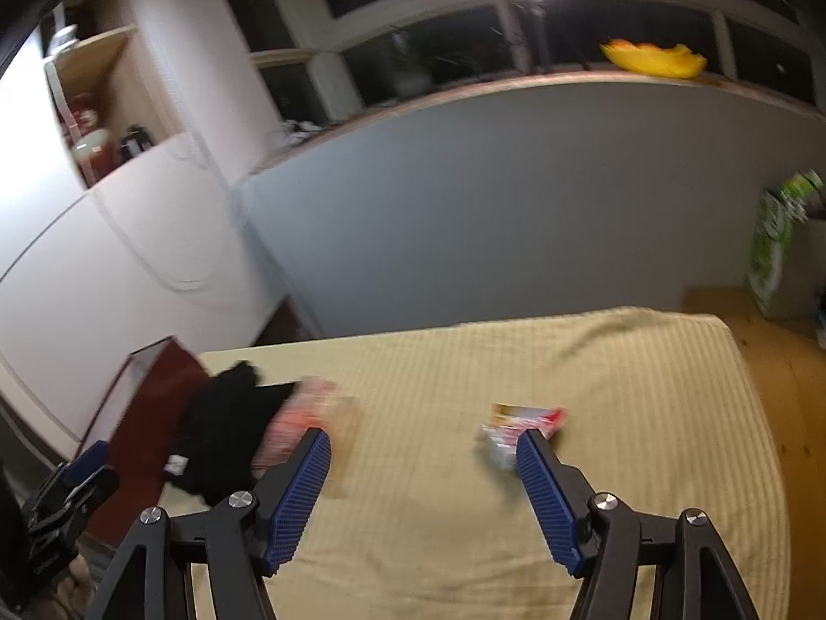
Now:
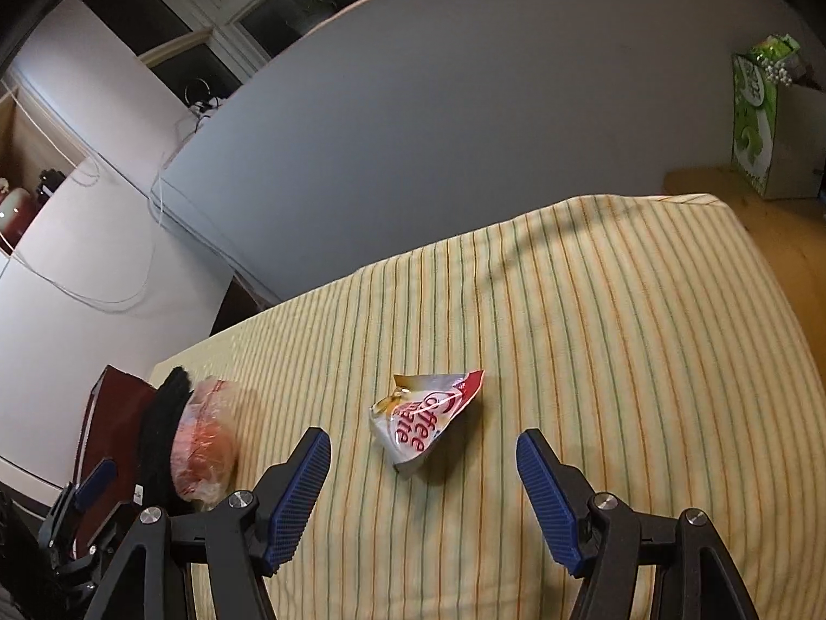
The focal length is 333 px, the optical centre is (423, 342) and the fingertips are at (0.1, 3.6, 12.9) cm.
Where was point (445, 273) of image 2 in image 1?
[533, 342]
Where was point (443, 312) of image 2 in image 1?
[532, 368]
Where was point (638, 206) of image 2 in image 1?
[666, 320]
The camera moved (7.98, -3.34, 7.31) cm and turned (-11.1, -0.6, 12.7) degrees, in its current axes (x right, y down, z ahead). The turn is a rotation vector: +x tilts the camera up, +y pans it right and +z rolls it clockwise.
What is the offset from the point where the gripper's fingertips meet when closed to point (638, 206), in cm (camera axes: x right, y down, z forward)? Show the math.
Same point in image 1: (666, 320)
Lens distortion: too large to triangulate
Depth by eye ~ 15.7 cm
Right of the camera ~ 12.9 cm
Down from the camera ~ -8.1 cm
From the fingertips = (right, down, depth) - fingertips = (12.9, -8.1, 15.7) - (0.1, 3.6, 12.9) = (12.8, -11.7, 2.8) cm
Between the fingers? no
